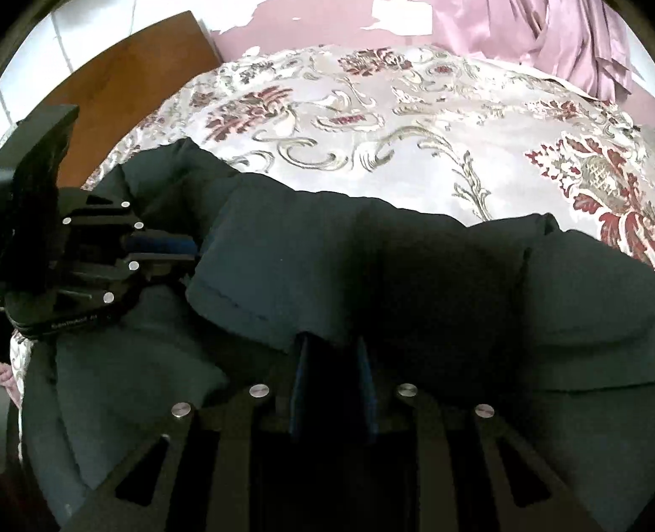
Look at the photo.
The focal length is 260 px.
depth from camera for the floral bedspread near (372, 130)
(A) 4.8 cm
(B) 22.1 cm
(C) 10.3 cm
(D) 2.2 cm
B
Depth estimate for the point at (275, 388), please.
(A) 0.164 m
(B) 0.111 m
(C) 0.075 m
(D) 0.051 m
C
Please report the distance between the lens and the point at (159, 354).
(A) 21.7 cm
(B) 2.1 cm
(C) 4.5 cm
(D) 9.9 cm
D
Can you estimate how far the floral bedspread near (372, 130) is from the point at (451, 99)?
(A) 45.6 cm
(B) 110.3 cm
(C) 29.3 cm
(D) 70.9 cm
C
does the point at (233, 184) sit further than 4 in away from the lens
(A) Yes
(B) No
A
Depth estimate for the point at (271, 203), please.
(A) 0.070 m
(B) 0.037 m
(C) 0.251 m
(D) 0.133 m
D
